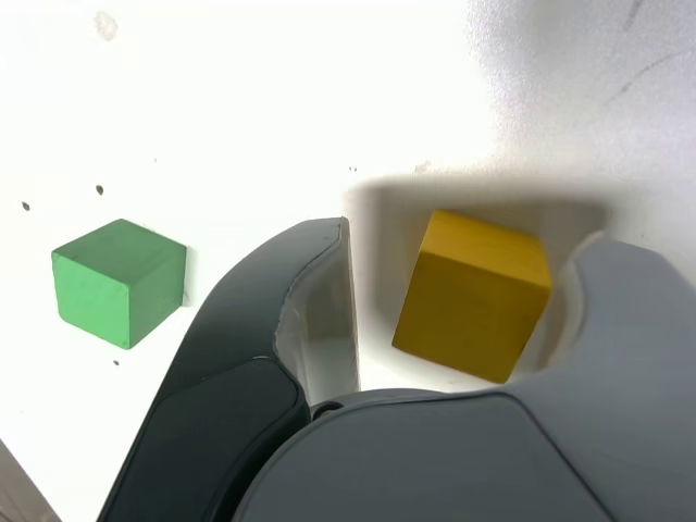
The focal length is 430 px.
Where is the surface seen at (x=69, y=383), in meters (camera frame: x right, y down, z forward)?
(-0.197, 0.087, 0.301)

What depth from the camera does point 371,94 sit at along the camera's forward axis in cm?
15.0

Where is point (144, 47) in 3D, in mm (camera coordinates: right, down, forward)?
(-80, -86, 168)

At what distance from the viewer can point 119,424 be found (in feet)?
1.002

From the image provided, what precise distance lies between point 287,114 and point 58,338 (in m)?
0.232

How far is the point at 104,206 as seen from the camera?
0.213m

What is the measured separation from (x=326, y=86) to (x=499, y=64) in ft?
0.194

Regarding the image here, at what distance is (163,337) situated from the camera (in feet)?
0.804

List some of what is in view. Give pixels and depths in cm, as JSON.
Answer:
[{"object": "yellow cube", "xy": [477, 299], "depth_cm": 13.1}, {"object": "green cube", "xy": [120, 283], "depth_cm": 17.6}]

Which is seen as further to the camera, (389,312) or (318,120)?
(389,312)

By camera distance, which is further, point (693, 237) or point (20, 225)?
point (20, 225)

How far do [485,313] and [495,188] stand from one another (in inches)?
1.86

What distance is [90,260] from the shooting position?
0.596 ft

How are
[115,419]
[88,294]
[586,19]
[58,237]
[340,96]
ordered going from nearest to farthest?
[586,19], [340,96], [88,294], [58,237], [115,419]

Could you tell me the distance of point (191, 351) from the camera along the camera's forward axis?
0.077 metres

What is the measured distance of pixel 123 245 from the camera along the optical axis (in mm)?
197

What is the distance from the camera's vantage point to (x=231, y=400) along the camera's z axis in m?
0.068

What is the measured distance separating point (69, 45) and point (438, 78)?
0.156 m
